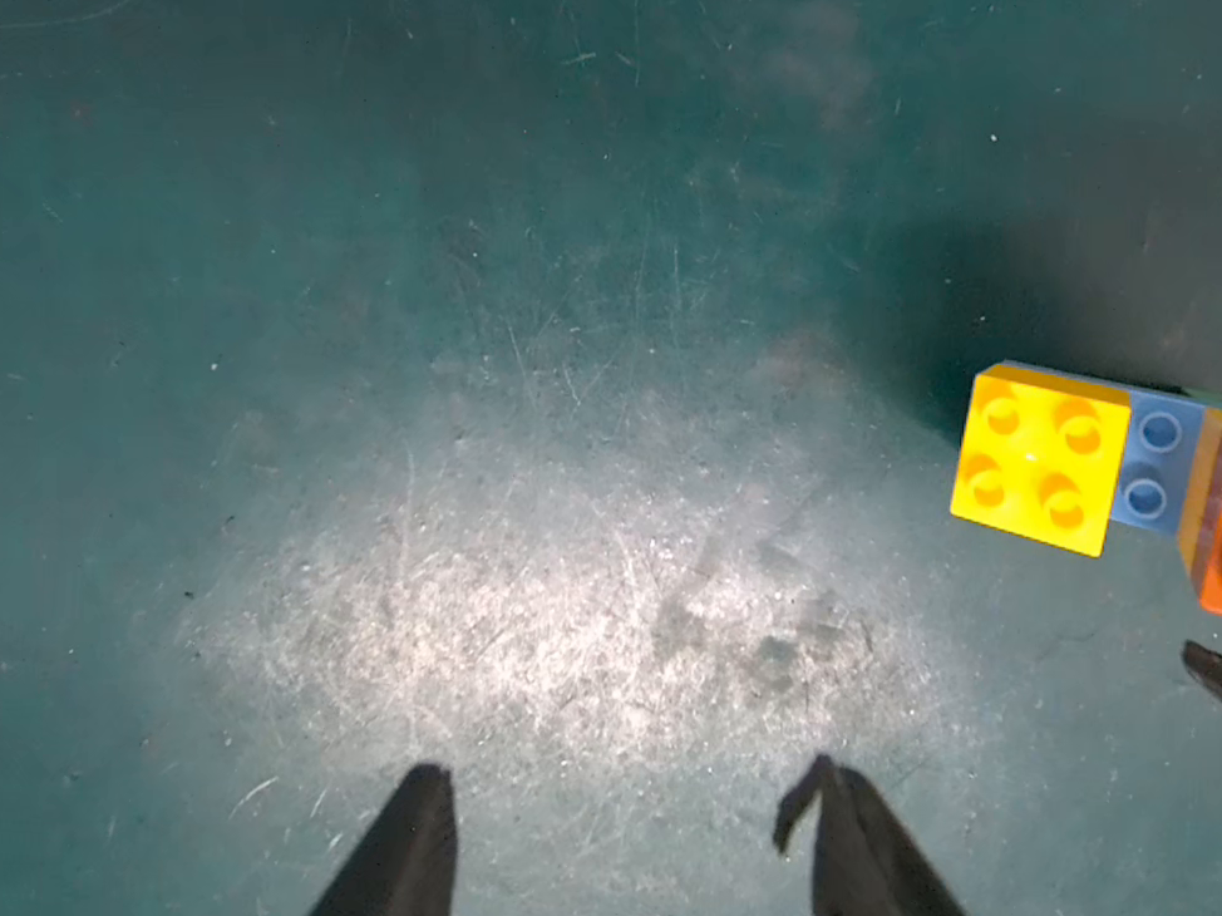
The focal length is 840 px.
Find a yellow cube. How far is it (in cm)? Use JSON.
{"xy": [1050, 427], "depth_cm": 18.5}
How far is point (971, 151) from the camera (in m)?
0.23
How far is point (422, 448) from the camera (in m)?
0.22
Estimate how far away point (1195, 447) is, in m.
0.18
